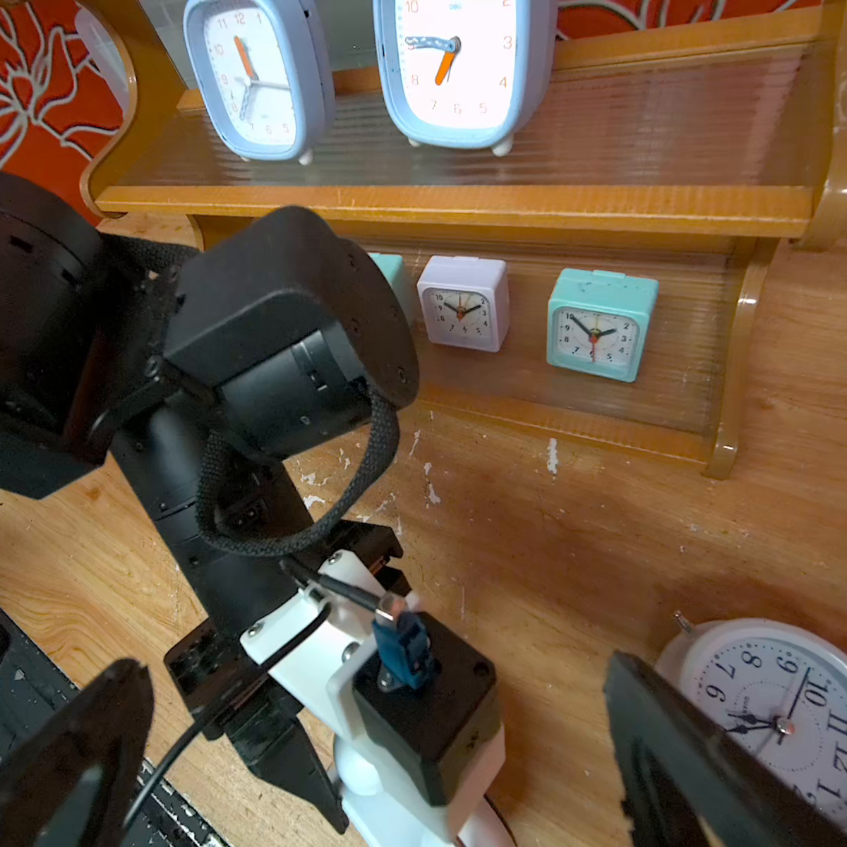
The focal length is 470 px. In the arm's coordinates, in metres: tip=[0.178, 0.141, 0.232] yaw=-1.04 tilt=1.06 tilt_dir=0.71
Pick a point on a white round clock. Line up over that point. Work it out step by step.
White round clock: pixel (771, 680)
Going straight down, the gripper lands at: (492, 721)
Gap right in the picture ≈ 0.133 m
Gap up in the picture ≈ 0.013 m
Picture right, in the arm's axes = (cos(yaw), sin(yaw)) = (cos(-1.04), sin(-1.04)) = (0.506, -0.862)
Picture up, in the arm's axes = (-sin(yaw), cos(yaw)) = (0.862, 0.506)
Move = gap right × picture right + gap up × picture up = 0.133 × (0.506, -0.862) + 0.013 × (0.862, 0.506) = (0.079, -0.108) m
Target = tip + move = (0.178, 0.141) + (0.079, -0.108) = (0.257, 0.033) m
Length of the move = √(0.079² + (-0.108)²) = 0.134 m
Already lined up (within 0.02 m)? 0.134 ≥ 0.02, so no
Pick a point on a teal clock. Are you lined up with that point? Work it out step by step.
Teal clock: pixel (602, 304)
Going straight down, the gripper lands at: (492, 721)
Gap right in the picture ≈ 0.102 m
Gap up in the picture ≈ 0.203 m
Picture right, in the arm's axes = (cos(yaw), sin(yaw)) = (cos(-1.04), sin(-1.04)) = (0.506, -0.862)
Picture up, in the arm's axes = (-sin(yaw), cos(yaw)) = (0.862, 0.506)
Move = gap right × picture right + gap up × picture up = 0.102 × (0.506, -0.862) + 0.203 × (0.862, 0.506) = (0.227, 0.015) m
Target = tip + move = (0.178, 0.141) + (0.227, 0.015) = (0.405, 0.156) m
Length of the move = √(0.227² + 0.015²) = 0.227 m
Lined up (within 0.02 m)? 0.227 ≥ 0.02, so no
